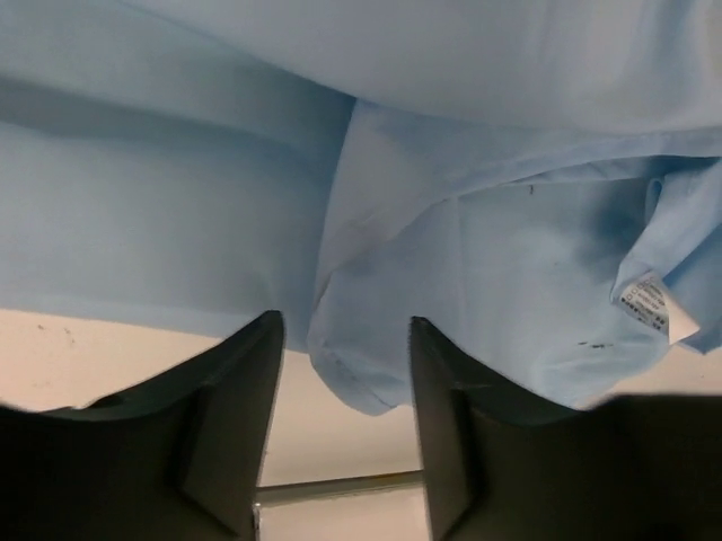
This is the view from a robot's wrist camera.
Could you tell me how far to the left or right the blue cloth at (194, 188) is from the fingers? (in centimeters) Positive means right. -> -6.6
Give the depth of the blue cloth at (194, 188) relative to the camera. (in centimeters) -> 19.0
